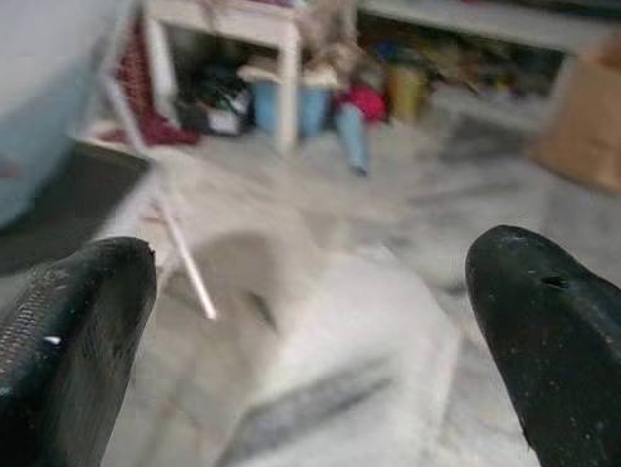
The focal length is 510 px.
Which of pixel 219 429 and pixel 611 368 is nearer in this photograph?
pixel 611 368

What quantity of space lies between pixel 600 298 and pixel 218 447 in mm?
877

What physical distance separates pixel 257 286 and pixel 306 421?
312mm

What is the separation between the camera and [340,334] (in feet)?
3.35

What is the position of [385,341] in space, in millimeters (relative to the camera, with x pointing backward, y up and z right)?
(-1015, -213, 146)

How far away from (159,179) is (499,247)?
766 mm

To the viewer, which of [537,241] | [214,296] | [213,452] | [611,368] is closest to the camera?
[611,368]

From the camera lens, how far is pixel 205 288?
108.2cm

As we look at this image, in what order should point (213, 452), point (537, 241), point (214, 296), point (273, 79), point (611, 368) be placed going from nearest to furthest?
point (611, 368) < point (537, 241) < point (213, 452) < point (214, 296) < point (273, 79)

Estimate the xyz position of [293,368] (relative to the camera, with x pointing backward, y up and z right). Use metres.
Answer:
(-0.960, -0.253, -0.033)

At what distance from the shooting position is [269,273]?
1123 mm

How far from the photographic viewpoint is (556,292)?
7.7 centimetres

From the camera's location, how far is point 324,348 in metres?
1.00

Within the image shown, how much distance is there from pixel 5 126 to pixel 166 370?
55.4 cm

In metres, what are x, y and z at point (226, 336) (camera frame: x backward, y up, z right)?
(-0.998, -0.203, -0.165)

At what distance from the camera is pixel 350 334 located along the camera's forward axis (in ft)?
3.35

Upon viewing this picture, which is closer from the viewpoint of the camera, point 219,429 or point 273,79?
point 219,429

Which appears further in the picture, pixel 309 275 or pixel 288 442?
pixel 309 275

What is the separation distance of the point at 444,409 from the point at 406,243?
0.42 m

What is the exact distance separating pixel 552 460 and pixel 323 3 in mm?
1414

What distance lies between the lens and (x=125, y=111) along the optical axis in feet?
2.59

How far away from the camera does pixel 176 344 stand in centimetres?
97.8

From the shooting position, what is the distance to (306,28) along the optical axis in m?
1.29
